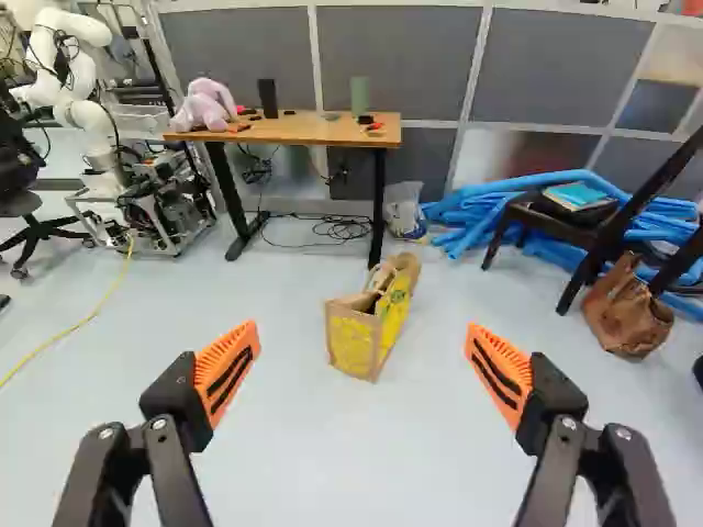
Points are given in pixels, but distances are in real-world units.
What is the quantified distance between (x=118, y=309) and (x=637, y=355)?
2.452 metres

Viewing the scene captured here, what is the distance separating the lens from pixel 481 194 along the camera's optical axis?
1436mm

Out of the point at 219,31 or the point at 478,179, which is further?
the point at 478,179

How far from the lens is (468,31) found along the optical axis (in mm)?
1247

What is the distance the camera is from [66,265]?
1.601 meters

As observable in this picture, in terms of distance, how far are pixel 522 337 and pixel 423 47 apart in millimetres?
1496

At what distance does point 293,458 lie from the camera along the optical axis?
2.759 ft

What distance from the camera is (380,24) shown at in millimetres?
1247

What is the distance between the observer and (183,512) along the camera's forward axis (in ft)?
0.253

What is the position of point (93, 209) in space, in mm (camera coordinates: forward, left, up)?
(1815, 1898, 462)

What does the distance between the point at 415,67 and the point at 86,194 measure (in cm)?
186.4

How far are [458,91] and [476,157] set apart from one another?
39.9 cm

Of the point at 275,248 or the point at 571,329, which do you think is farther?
the point at 275,248

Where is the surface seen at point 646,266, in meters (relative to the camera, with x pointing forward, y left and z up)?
(1.331, -1.482, 0.042)

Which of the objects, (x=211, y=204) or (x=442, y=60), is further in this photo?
(x=211, y=204)

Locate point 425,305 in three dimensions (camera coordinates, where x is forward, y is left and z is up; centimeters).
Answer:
(134.0, -32.5, -16.1)

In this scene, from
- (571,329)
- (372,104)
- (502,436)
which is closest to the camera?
(502,436)

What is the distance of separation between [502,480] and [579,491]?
24.2 centimetres

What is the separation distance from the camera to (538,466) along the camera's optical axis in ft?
0.295

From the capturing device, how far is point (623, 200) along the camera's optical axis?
1401 mm

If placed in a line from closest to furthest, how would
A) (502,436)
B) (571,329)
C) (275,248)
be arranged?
(502,436), (571,329), (275,248)

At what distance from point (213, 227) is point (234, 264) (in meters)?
0.507

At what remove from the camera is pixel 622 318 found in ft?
3.636
